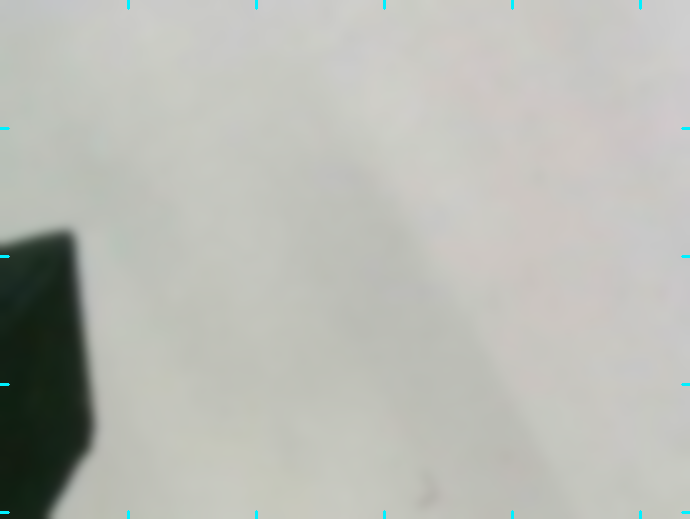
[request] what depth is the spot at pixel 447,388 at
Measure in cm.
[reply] 23.0cm
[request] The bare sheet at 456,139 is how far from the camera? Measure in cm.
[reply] 23.0cm
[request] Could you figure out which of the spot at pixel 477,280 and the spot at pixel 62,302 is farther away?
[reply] the spot at pixel 477,280
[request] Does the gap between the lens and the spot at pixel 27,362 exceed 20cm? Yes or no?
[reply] no
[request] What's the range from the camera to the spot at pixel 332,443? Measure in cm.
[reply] 23.1cm
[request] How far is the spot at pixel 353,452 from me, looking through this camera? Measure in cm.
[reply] 23.1cm
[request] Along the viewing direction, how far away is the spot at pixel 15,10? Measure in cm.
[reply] 23.3cm
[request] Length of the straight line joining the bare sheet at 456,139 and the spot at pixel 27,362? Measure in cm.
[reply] 16.1cm
